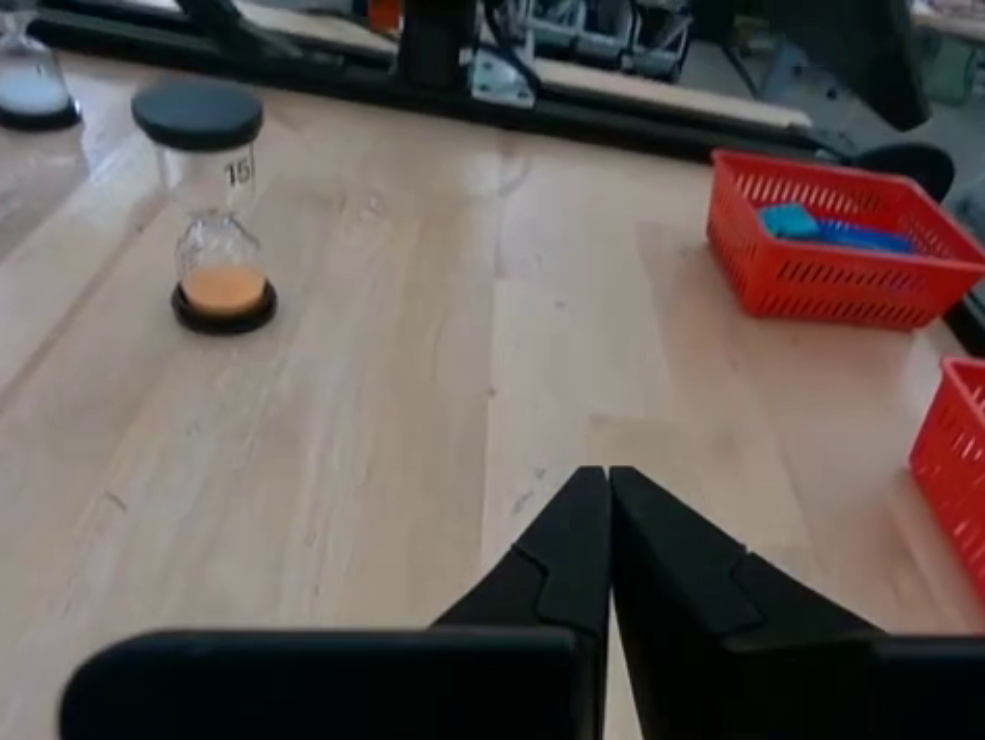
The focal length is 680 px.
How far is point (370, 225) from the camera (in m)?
0.40
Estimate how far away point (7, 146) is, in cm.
39.2
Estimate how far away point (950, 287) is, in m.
0.39
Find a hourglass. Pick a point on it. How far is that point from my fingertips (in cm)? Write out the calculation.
Where the fingertips would meet: at (606, 494), depth ≈ 10.9 cm
Hourglass: at (196, 115), depth ≈ 25.5 cm
Forward = object depth − fingertip depth = 25.5 − 10.9 = 14.6 cm
Right of the fingertips ≈ -14.2 cm
Down from the fingertips ≈ -11.9 cm
Distance = √(forward² + right² + down²) = √(14.6² + (-14.2)² + (-11.9)²) = 23.6 cm
